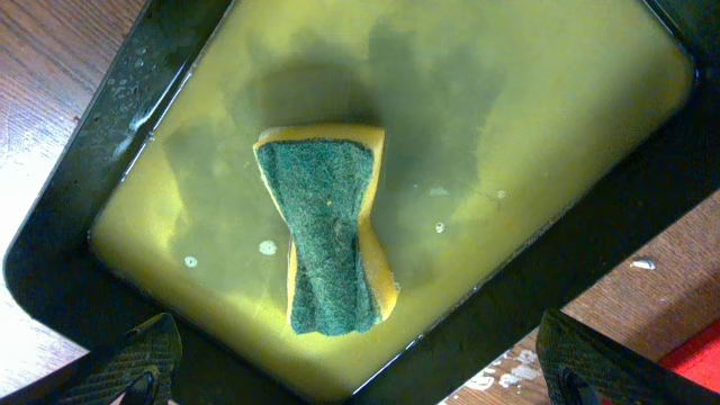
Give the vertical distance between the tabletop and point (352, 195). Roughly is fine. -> 4 cm
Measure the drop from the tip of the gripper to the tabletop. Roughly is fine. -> 9 cm
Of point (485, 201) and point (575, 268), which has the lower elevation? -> point (485, 201)
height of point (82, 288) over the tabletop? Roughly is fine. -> 2 cm
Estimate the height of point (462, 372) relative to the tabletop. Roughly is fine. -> 3 cm
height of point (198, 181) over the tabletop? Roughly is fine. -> 0 cm
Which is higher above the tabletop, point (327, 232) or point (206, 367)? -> point (327, 232)
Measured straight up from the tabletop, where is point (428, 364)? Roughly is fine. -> 2 cm
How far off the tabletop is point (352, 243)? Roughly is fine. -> 4 cm
